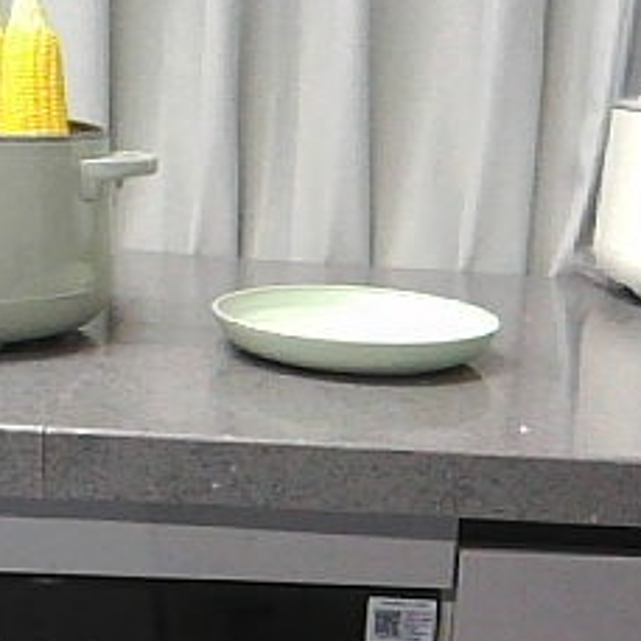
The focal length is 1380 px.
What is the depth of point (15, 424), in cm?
73.8
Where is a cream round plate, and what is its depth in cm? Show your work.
Location: (340, 314)
Endpoints: (225, 330), (496, 330)
Size in pixels = 496 - 225 = 271 px
Real size ≈ 18.5 cm
Depth = focal length * real size / size in pixels = 1380 * 18.5 / 271 = 94.2 cm
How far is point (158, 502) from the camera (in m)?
0.760
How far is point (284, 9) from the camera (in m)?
1.293
